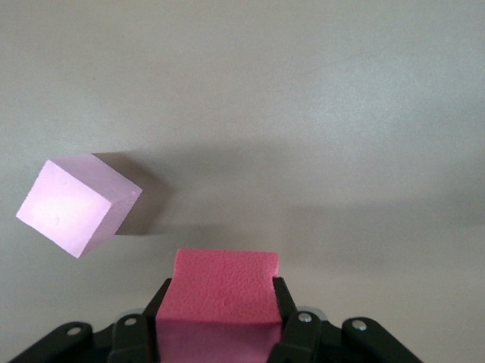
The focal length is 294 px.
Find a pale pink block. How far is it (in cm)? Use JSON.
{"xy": [76, 204], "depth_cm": 23.3}
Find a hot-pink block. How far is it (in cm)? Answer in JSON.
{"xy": [222, 291], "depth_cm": 13.4}
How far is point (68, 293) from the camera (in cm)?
31.6
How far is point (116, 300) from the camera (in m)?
0.311
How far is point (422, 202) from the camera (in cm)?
26.6
